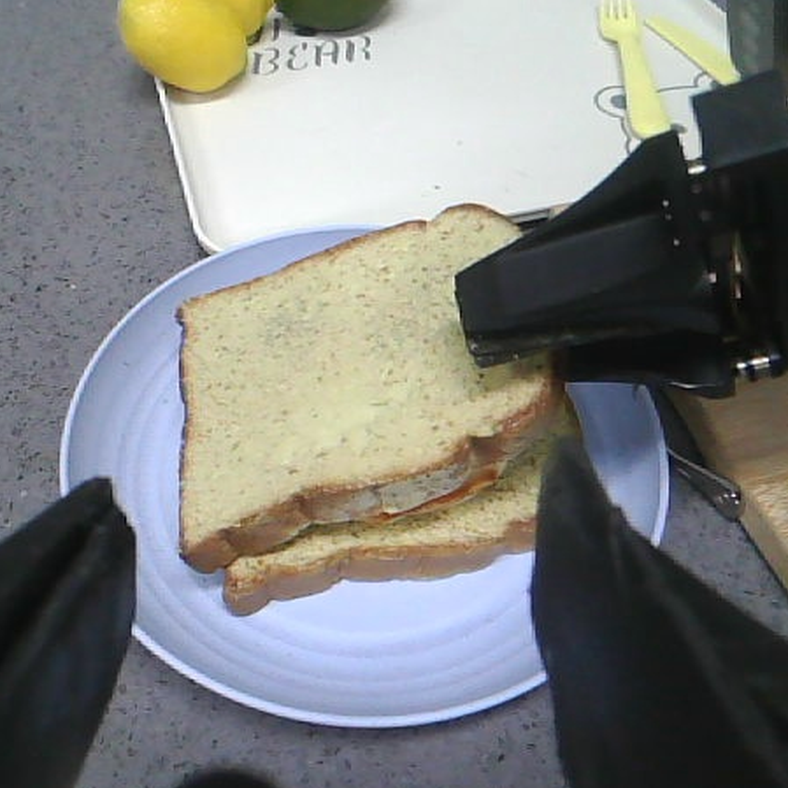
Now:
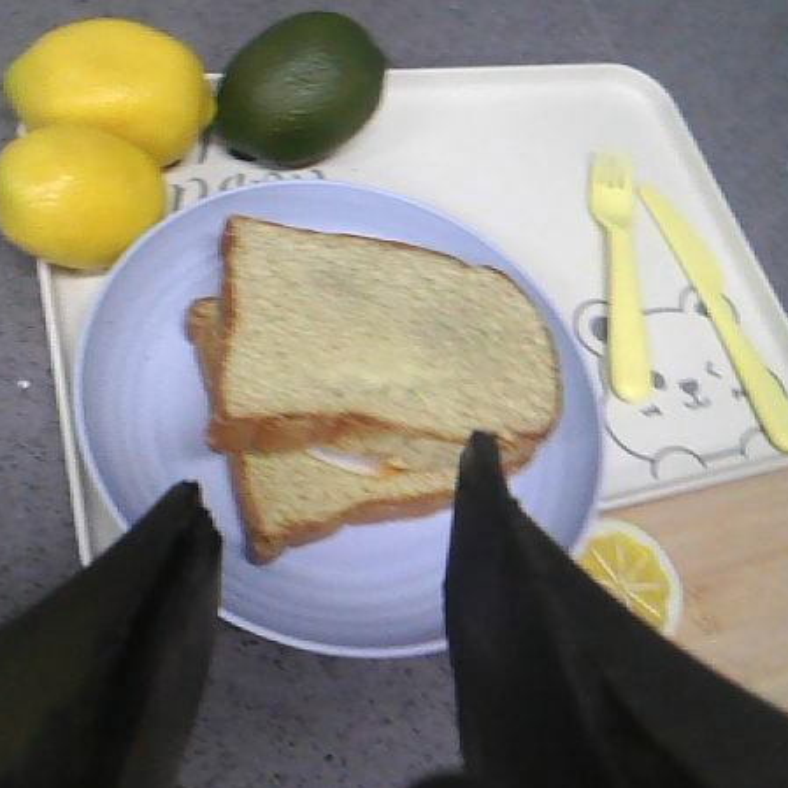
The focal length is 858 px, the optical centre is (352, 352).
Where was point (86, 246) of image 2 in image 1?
[186, 58]
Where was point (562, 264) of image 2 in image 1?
[580, 70]
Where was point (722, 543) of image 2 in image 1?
hidden
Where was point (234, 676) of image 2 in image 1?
hidden
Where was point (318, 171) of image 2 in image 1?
[367, 41]
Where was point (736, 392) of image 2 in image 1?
hidden
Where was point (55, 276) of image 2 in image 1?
[172, 110]
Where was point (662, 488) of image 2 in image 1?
hidden
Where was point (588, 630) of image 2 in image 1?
on the gripper
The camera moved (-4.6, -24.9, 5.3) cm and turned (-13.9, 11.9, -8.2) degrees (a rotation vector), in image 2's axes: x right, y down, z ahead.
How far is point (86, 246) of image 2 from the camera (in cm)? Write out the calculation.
In image 1: (186, 58)
Lens distortion: small
Corrected for the turn = (186, 58) rotated by (13.9, -11.9, 8.2) degrees = (24, -272)
Parallax in y = -272 - 246 = -518 px
Pixels from centre = -272 - 352 = -624 px
Depth = (focal length * move down - pixels from centre * move ahead) / parallax = (858 * (-24.9) - (-624) * 5.3) / (-518) = (-21364.2 - (-3307.2)) / (-518) = -18057 / (-518) = 34.9 cm
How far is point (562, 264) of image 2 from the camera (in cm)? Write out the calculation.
In image 1: (580, 70)
Lens distortion: small
Corrected for the turn = (580, 70) rotated by (13.9, -11.9, 8.2) degrees = (467, -141)
Parallax in y = -141 - 264 = -405 px
Pixels from centre = -141 - 352 = -493 px
Depth = (focal length * move down - pixels from centre * move ahead) / parallax = (858 * (-24.9) - (-493) * 5.3) / (-405) = (-21364.2 - (-2612.9)) / (-405) = -18751.3 / (-405) = 46.3 cm
